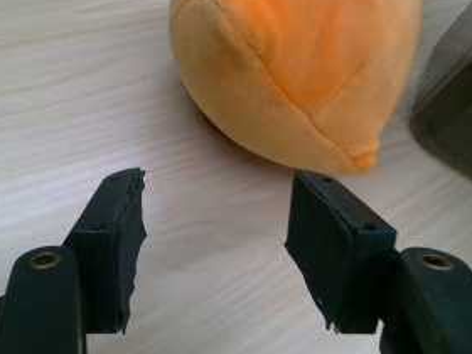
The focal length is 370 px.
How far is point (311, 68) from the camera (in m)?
0.137
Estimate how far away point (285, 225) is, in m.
0.190
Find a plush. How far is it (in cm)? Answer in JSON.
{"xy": [292, 46], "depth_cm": 13.1}
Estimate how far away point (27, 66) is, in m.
0.212
